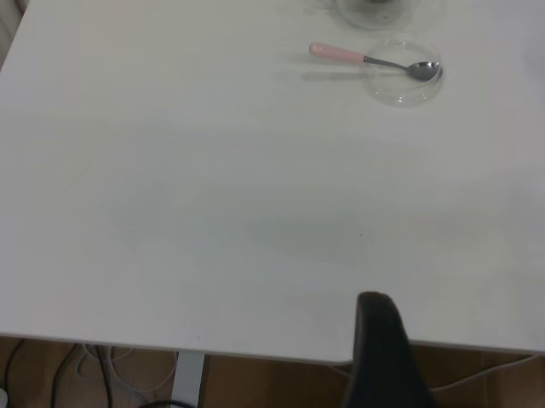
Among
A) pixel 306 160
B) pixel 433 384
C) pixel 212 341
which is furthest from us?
pixel 433 384

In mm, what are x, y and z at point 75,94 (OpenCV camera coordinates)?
(-216, -123, 560)

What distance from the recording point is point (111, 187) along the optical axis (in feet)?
1.676

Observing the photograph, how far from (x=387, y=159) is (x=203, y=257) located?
20.5cm

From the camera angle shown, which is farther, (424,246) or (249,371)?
(249,371)

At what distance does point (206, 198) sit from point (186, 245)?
51 mm

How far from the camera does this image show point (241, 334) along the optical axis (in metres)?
0.447

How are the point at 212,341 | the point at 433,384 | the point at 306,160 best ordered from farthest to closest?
the point at 433,384 → the point at 306,160 → the point at 212,341

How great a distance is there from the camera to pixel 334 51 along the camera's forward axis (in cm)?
58.1

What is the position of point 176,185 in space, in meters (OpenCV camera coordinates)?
(-0.099, -0.024, 0.510)

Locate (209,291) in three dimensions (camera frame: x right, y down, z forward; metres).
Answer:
(-0.061, 0.073, 0.464)

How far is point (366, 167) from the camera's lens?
51.8 centimetres

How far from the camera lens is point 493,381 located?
44.48 inches

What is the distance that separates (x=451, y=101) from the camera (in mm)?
551

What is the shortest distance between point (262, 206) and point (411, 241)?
0.143 m

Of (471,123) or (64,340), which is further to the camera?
(471,123)

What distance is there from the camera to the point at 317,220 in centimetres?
49.3

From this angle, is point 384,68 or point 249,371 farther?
point 249,371

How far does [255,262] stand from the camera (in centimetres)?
47.5

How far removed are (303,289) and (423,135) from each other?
0.205 metres

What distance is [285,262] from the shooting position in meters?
0.475

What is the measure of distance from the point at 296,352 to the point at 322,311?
0.041 meters

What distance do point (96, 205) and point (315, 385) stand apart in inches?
31.38
